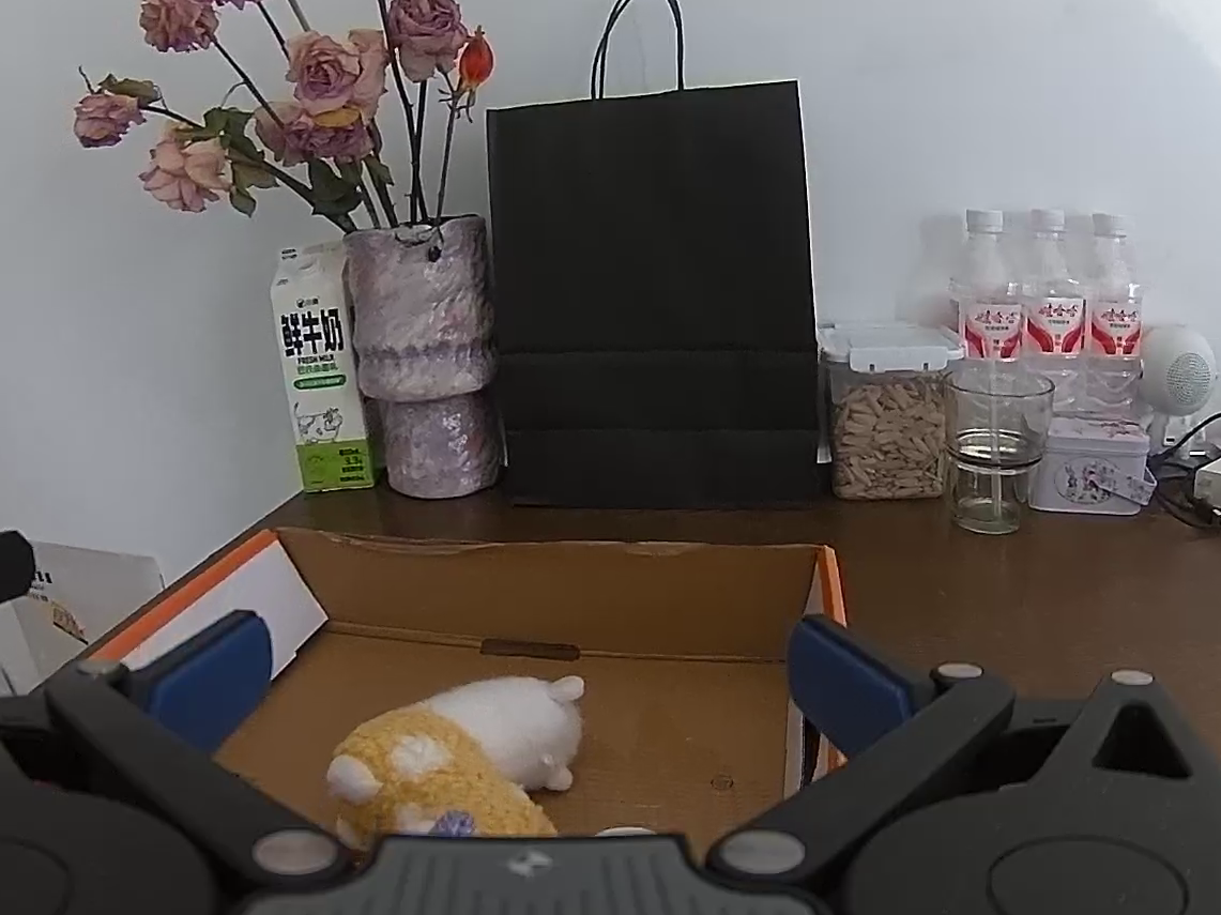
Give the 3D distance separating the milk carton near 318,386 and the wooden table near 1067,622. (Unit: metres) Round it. 0.64m.
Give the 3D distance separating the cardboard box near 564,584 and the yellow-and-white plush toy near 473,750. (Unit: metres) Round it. 0.15m.
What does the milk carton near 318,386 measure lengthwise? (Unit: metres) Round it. 0.23m.
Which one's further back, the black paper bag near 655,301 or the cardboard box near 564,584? The black paper bag.
